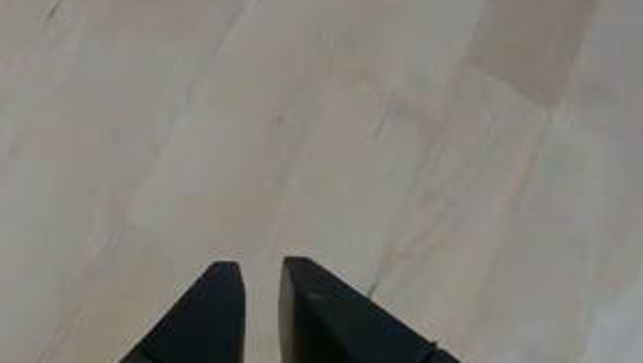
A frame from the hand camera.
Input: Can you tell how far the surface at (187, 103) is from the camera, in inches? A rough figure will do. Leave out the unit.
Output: 11
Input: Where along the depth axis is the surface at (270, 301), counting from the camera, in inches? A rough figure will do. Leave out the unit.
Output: 11
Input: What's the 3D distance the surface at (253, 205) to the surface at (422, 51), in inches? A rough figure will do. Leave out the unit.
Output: 4
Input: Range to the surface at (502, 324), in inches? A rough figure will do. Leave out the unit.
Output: 12
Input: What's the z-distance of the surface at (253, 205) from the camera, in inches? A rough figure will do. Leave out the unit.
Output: 11
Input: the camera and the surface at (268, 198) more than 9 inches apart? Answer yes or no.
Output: Yes
